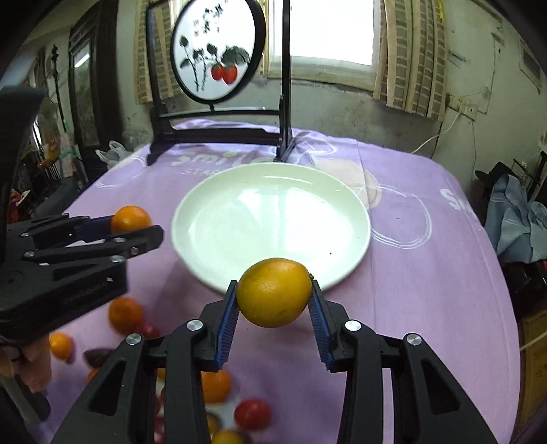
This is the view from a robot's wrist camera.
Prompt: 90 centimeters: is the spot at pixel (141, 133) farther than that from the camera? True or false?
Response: true

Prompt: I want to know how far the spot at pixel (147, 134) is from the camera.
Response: 118.6 centimeters

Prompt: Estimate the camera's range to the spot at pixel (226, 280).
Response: 21.5 centimeters

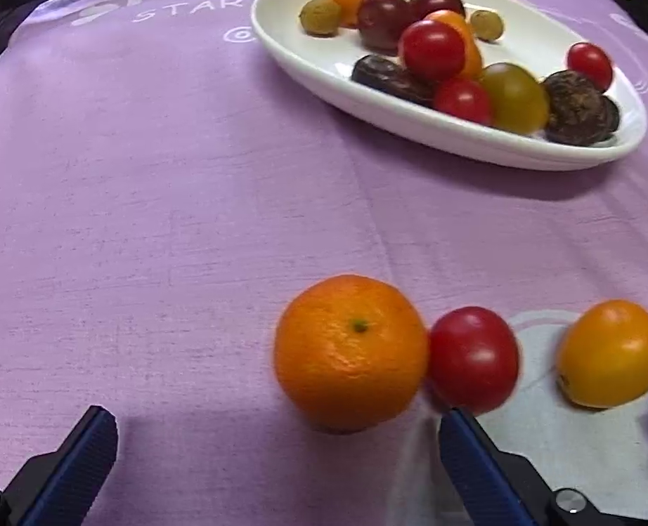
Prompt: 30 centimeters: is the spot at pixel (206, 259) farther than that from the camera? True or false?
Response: false

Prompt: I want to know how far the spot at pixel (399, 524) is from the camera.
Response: 10.6 centimeters

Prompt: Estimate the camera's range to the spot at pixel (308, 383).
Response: 10.6 centimeters

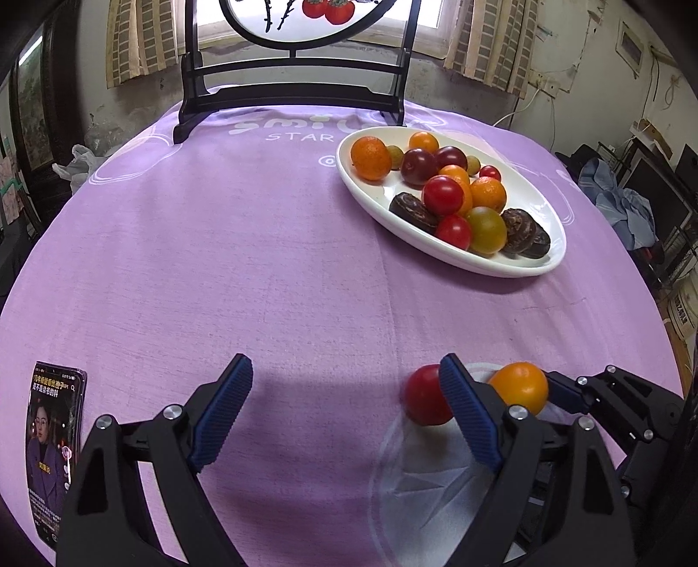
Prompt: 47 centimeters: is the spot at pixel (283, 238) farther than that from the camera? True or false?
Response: false

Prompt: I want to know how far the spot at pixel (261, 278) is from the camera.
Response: 17.4 centimeters

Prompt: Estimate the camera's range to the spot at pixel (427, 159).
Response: 23.2 centimeters

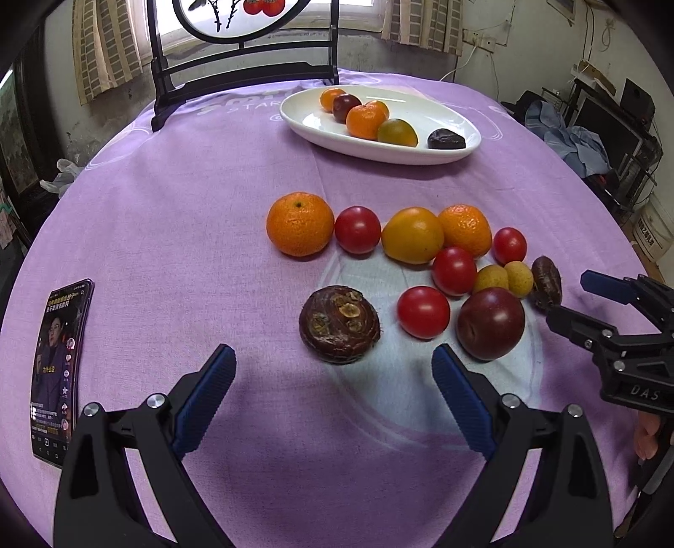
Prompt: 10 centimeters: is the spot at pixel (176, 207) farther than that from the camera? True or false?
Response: true

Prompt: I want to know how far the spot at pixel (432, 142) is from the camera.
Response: 23.8 centimeters

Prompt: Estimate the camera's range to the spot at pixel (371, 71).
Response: 84.2 centimeters

